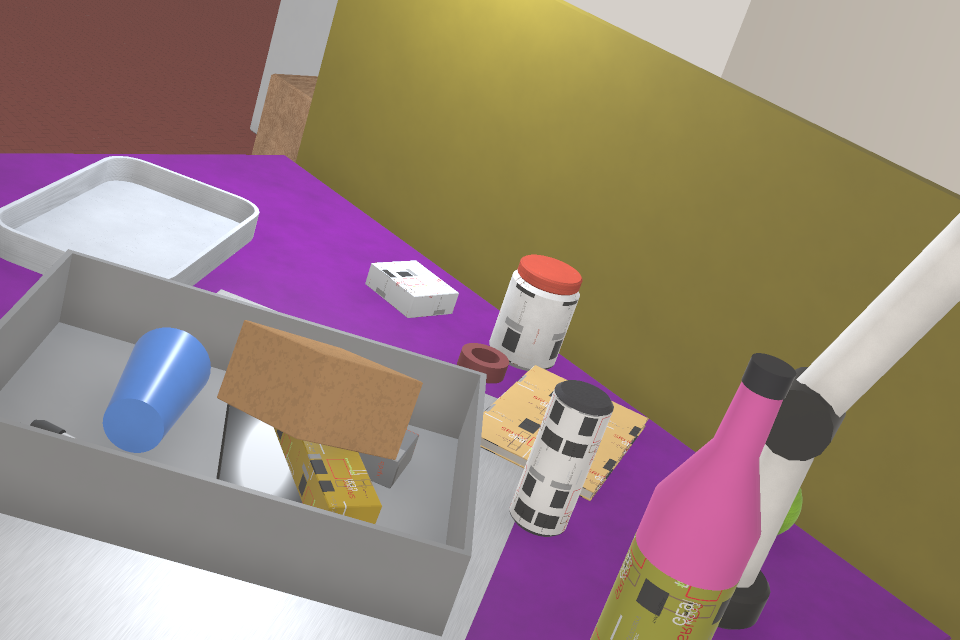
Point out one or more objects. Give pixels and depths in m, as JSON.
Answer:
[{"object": "cup", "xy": [155, 388], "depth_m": 1.018}]

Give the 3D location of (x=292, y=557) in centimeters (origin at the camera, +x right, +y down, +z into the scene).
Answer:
(-13.6, 17.3, 92.9)

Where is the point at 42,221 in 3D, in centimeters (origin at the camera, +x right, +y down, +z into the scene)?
(-47.0, -10.6, 137.0)

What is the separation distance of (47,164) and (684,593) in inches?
39.69

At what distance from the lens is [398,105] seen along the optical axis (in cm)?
168.2

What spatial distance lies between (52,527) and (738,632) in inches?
22.15

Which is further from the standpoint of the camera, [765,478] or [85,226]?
[85,226]

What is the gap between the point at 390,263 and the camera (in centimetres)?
149.3

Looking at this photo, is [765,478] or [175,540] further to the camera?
[765,478]

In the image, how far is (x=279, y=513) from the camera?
0.914 m

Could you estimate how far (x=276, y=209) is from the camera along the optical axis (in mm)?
1613

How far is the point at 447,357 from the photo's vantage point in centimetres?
138.2

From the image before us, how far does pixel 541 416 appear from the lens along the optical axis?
129.8cm

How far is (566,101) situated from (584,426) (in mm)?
541

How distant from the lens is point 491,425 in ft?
4.095

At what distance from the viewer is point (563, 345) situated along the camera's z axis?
59.85 inches

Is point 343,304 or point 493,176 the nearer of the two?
point 343,304

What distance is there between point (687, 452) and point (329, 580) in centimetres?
53.6
